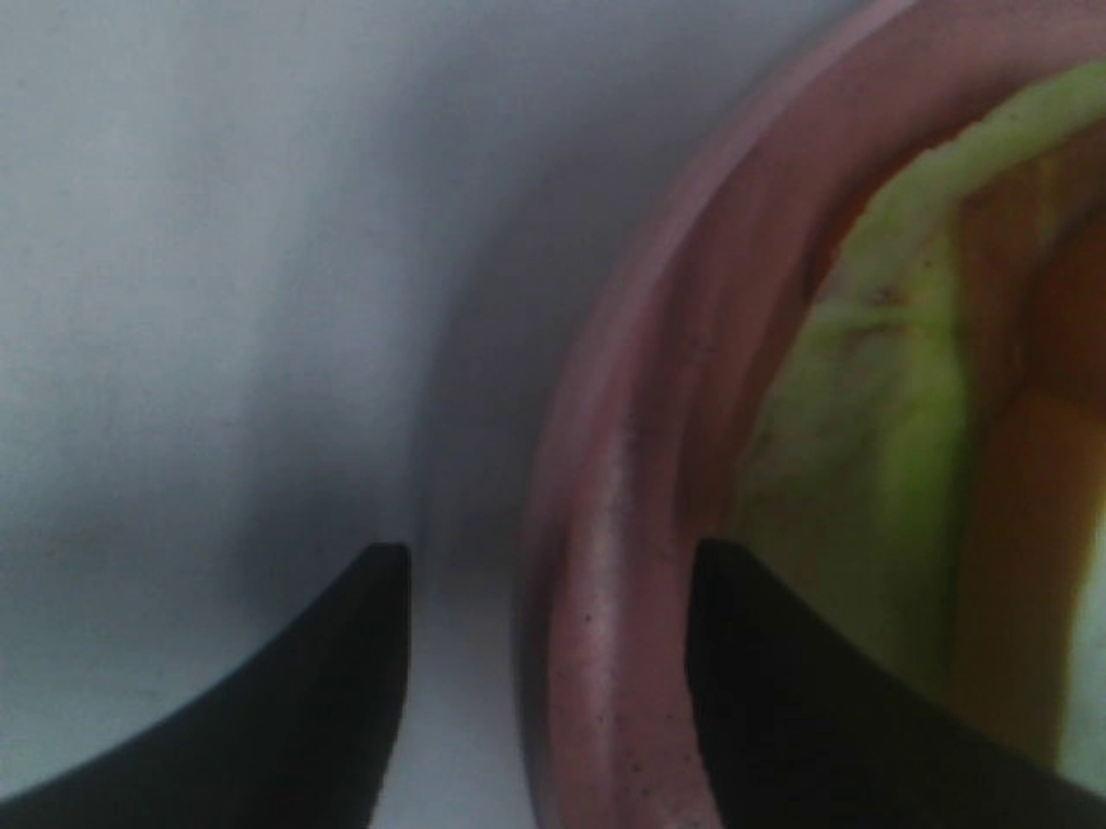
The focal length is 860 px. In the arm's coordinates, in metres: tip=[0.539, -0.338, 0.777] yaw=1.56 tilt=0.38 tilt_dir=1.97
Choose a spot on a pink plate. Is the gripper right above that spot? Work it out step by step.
Pink plate: at (622, 520)
Where the gripper would land: (510, 552)
Offset right in the picture ≈ 0.016 m
Offset up in the picture ≈ 0.006 m
Picture right, in the arm's axes = (cos(yaw), sin(yaw)) = (cos(1.56), sin(1.56)) = (0.011, 1.000)
Picture up, in the arm's axes = (-sin(yaw), cos(yaw)) = (-1.000, 0.011)
Move = offset right × picture right + offset up × picture up = 0.016 × (0.011, 1.000) + 0.006 × (-1.000, 0.011) = (-0.006, 0.016) m
Goal = tip + move = (0.539, -0.338) + (-0.006, 0.016) = (0.533, -0.322) m
Length of the move = √((-0.006)² + 0.016²) = 0.017 m
Lined up (within 0.02 m)? 0.017 < 0.02, so yes
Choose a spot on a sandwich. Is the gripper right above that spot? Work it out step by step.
Sandwich: at (899, 449)
Where the gripper would land: (510, 552)
Offset right in the picture ≈ 0.055 m
Offset up in the picture ≈ 0.019 m
Picture right, in the arm's axes = (cos(yaw), sin(yaw)) = (cos(1.56), sin(1.56)) = (0.011, 1.000)
Picture up, in the arm's axes = (-sin(yaw), cos(yaw)) = (-1.000, 0.011)
Move = offset right × picture right + offset up × picture up = 0.055 × (0.011, 1.000) + 0.019 × (-1.000, 0.011) = (-0.018, 0.055) m
Goal = tip + move = (0.539, -0.338) + (-0.018, 0.055) = (0.521, -0.283) m
Length of the move = √((-0.018)² + 0.055²) = 0.058 m
Lined up (within 0.02 m)? 0.058 ≥ 0.02, so no
